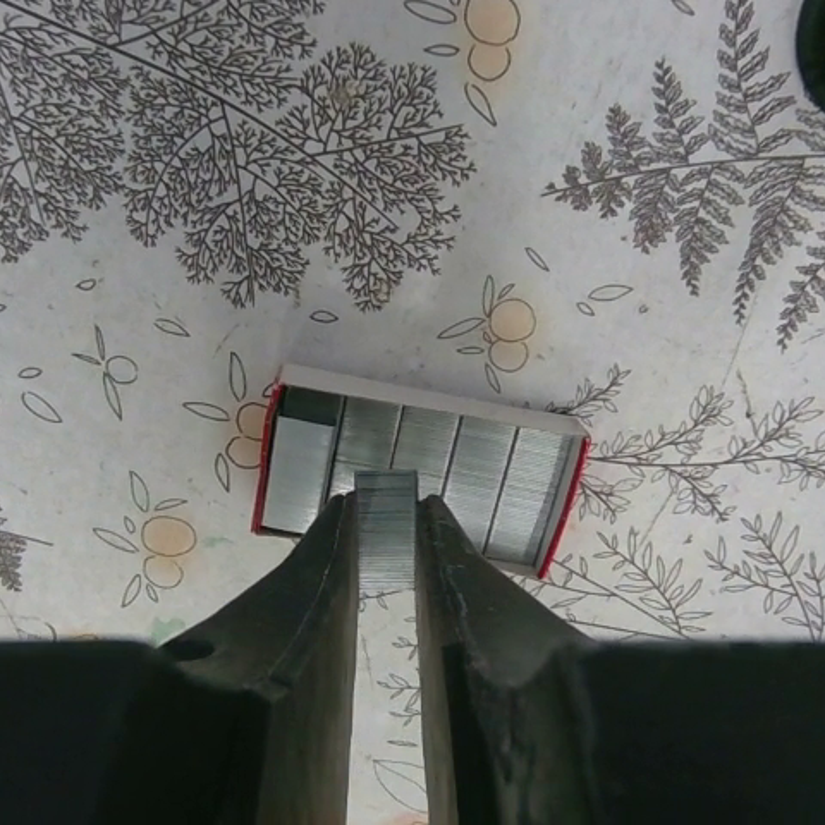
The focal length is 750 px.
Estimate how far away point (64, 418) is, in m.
0.17
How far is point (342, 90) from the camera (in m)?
0.15
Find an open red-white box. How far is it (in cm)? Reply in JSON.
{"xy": [550, 502], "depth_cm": 17.0}
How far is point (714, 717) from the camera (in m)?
0.03
